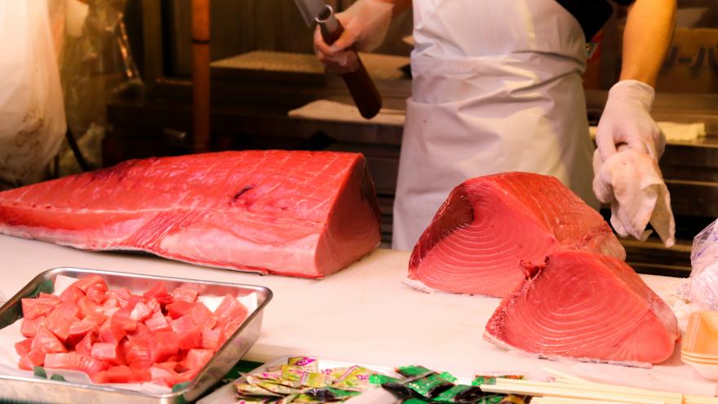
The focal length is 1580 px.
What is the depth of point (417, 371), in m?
1.728
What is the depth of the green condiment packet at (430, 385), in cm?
168.8
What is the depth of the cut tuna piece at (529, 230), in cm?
202.6
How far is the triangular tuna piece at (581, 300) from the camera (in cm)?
182.2
